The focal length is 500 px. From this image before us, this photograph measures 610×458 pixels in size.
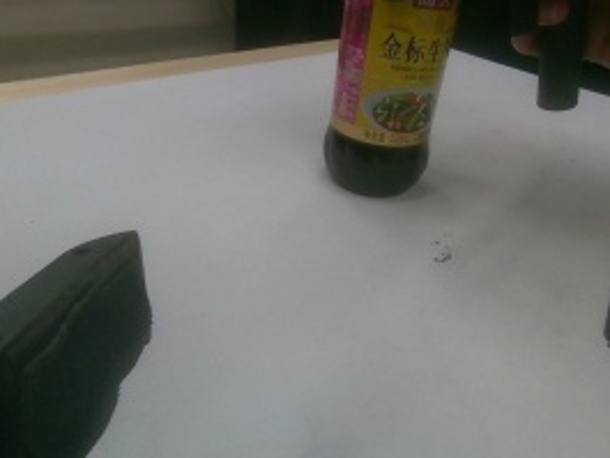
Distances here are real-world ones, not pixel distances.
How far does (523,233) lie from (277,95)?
244 mm

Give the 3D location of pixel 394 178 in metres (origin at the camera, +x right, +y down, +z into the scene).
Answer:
(0.053, -0.030, 0.291)

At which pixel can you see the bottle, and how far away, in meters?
(390, 81), 0.259 meters

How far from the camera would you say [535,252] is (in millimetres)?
271

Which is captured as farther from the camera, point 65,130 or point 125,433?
point 65,130

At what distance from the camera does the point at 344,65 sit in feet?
0.89

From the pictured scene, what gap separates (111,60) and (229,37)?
1.587 feet

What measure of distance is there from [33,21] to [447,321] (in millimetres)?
1531

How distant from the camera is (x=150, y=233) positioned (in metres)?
0.25

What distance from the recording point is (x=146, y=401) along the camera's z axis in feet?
0.57

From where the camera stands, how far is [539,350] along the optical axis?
0.21 metres

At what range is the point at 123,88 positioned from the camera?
0.41 meters

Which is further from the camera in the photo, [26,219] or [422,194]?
[422,194]

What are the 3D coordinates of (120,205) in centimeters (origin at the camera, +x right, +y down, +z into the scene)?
(-9.8, -1.2, 27.0)

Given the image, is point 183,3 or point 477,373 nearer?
point 477,373

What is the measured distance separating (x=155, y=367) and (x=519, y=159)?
0.30 m

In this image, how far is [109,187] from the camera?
0.934ft

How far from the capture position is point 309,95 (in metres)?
0.44
